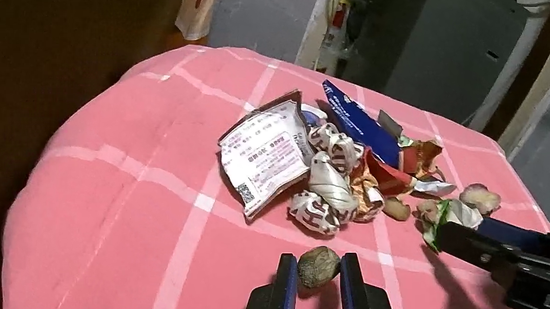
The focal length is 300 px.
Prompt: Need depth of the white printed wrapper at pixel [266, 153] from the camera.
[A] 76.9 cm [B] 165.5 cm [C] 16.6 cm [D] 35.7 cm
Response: C

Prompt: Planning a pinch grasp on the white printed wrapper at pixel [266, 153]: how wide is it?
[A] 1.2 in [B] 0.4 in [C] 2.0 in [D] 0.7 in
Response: C

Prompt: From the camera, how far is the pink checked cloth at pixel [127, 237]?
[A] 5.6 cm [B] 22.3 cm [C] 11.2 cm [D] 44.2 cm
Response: C

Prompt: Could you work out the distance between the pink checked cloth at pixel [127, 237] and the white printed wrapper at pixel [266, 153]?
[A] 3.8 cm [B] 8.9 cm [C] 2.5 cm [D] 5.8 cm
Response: B

